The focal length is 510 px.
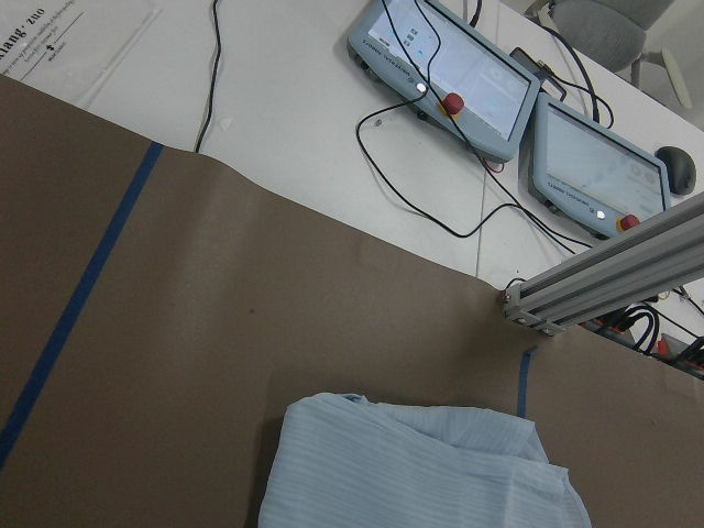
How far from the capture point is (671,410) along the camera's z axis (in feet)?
1.923

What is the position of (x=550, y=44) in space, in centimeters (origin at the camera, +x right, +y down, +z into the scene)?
(38.3, -43.1, 98.8)

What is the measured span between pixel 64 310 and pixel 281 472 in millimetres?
189

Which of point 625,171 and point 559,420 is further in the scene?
point 625,171

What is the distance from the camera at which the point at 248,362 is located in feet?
1.304

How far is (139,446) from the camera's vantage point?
0.343m

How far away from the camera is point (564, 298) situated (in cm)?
47.9

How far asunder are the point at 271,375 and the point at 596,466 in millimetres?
343

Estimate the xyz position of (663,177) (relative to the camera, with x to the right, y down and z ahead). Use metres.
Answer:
(0.558, -0.160, 0.915)

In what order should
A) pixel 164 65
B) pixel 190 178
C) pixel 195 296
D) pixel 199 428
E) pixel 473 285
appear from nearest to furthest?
pixel 199 428 < pixel 195 296 < pixel 190 178 < pixel 473 285 < pixel 164 65

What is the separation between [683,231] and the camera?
0.365 m

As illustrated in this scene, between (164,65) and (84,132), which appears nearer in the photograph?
(84,132)

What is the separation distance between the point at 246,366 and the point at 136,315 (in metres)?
0.089

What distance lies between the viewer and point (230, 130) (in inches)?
23.59

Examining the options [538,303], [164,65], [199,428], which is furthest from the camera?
[164,65]

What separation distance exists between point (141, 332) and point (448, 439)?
0.876 feet

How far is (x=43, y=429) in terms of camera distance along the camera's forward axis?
323 mm

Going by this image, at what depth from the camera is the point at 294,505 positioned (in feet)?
1.197

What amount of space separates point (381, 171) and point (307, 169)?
107 millimetres

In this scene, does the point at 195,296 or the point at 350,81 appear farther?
the point at 350,81

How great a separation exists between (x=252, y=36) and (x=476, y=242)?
405 mm

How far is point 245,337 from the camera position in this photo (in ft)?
1.326

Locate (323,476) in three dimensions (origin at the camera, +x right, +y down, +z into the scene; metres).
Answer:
(-0.021, 0.155, 0.377)
